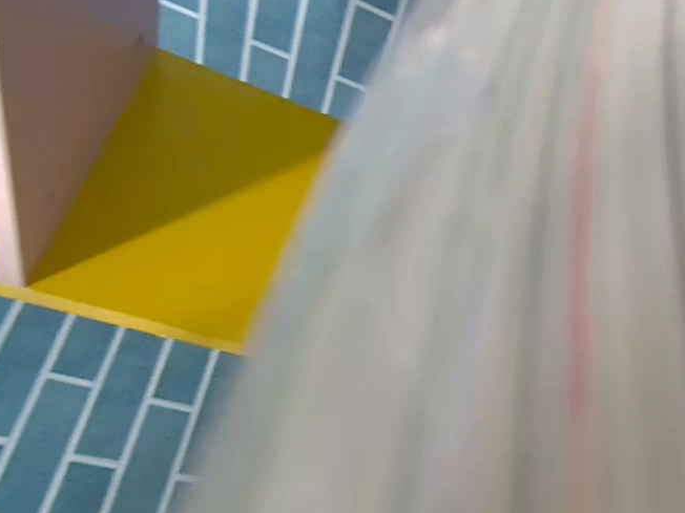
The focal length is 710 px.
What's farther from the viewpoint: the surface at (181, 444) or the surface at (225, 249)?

surface at (181, 444)

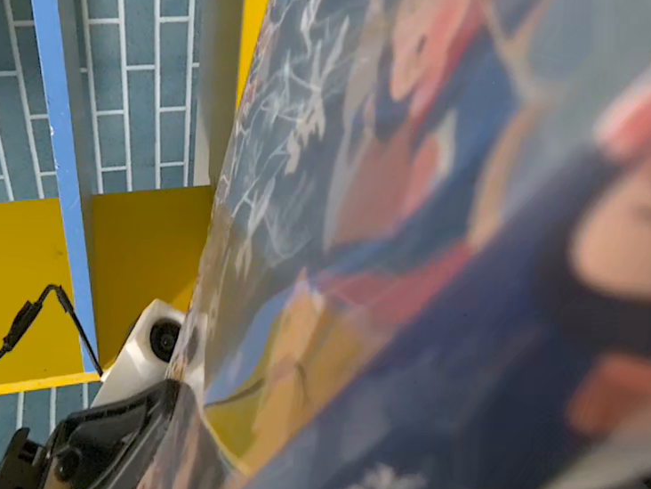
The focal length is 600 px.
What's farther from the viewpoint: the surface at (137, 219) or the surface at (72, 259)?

surface at (137, 219)

